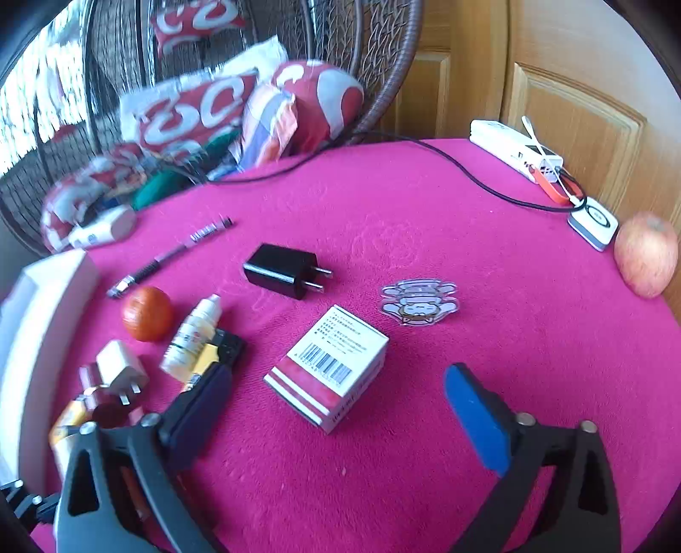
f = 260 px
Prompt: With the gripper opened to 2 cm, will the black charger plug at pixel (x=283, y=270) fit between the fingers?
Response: No

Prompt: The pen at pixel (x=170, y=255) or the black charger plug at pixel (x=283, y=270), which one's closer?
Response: The black charger plug is in front.

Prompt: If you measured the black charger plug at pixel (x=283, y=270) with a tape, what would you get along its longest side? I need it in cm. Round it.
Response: Roughly 5 cm.

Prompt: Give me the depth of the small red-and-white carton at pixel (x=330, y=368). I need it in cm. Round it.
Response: Maybe 11 cm.

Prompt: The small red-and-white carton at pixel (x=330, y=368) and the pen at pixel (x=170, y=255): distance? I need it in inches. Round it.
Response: roughly 8 in

